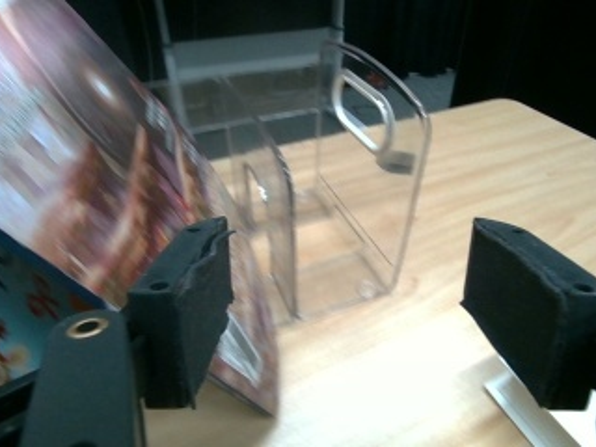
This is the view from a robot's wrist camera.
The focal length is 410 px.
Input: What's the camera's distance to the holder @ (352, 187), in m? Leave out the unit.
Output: 0.318
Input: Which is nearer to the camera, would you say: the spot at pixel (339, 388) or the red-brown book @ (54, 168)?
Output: red-brown book @ (54, 168)
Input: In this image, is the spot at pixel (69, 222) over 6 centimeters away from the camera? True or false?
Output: True.
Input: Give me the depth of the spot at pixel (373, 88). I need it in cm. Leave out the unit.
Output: 25.7
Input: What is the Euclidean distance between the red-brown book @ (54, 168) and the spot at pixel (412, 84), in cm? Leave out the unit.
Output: 248.3
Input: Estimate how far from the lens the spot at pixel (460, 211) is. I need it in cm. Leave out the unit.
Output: 37.5
